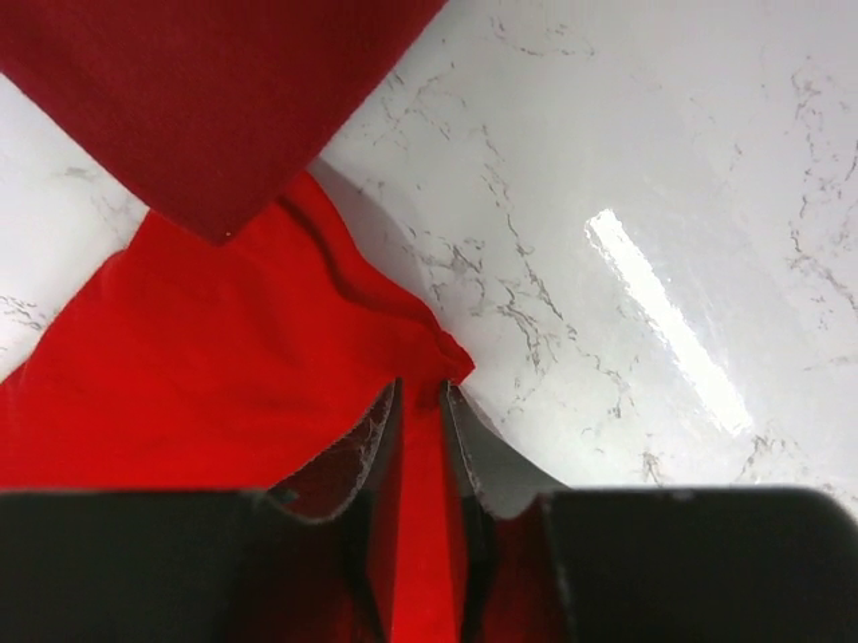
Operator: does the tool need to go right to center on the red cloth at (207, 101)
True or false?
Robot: False.
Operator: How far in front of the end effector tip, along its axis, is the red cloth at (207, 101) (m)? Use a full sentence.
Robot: Looking down the gripper's axis, the fingertips are behind the red cloth at (207, 101) by 0.022 metres.
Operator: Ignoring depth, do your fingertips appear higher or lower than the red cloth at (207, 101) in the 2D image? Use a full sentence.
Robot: The fingertips are lower in the 2D image.
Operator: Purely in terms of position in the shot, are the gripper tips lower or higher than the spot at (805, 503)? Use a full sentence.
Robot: In the shot, the gripper tips appear higher than the spot at (805, 503).
